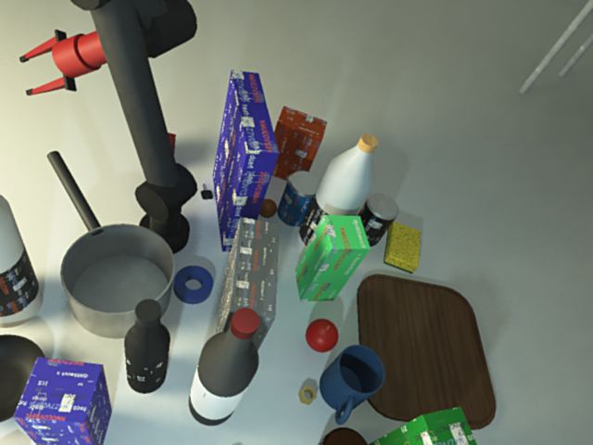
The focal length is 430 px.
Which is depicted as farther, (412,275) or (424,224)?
(424,224)

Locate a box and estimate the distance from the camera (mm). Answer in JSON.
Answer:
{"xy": [243, 155], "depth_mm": 689}

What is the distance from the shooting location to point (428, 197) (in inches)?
45.34

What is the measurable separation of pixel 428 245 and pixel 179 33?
2.364 ft

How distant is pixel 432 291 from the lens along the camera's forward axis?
3.134ft

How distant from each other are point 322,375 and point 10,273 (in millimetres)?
506

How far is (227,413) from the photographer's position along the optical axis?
63.3 cm

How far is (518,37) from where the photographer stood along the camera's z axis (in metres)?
2.044

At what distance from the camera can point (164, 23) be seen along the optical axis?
60.3 centimetres

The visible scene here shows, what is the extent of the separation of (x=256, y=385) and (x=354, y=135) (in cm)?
75.8

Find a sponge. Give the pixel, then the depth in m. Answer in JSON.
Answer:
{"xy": [402, 247], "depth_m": 0.972}

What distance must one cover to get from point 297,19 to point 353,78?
35.1cm

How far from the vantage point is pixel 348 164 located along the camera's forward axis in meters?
0.733

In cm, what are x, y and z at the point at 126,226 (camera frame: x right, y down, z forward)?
(-29.3, 0.7, 74.4)

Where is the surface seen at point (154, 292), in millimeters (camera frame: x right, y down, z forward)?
(-256, 126, 778)

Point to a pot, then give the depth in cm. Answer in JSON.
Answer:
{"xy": [111, 267], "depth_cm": 78.5}

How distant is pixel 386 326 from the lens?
868 mm

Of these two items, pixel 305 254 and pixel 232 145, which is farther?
pixel 305 254

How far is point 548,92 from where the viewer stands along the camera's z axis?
5.786 feet

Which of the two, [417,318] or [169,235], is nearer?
[169,235]
